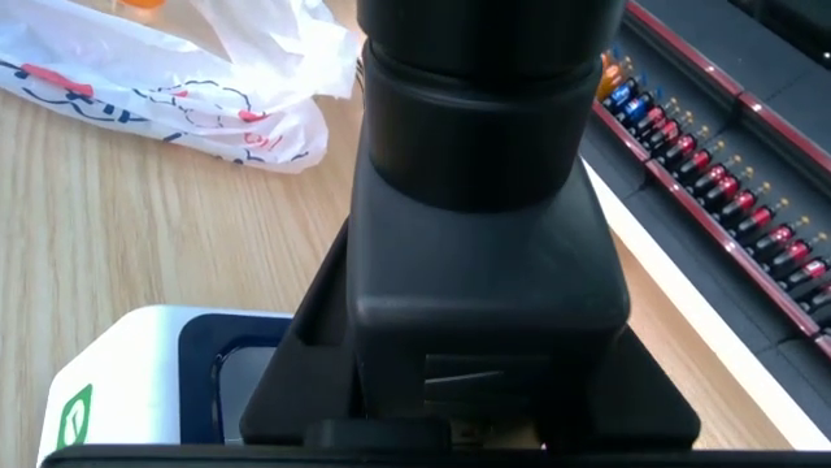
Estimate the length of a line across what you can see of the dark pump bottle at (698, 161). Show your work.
Real size ≈ 20.8 cm
Edge pixels: (677, 179), (722, 142)
Apparent size = sqrt((722 - 677)^2 + (179 - 142)^2) = 58 px
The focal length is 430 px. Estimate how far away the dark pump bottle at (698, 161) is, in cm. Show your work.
Distance from the camera = focal length * real size / apparent size = 430 * 20.8 / 58 = 154.2 cm
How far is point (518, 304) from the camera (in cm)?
6.1
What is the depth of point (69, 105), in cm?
19.5
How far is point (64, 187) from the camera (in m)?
0.182
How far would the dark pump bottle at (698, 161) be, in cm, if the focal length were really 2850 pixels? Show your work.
Distance from the camera = focal length * real size / apparent size = 2850 * 20.8 / 58 = 1022.1 cm
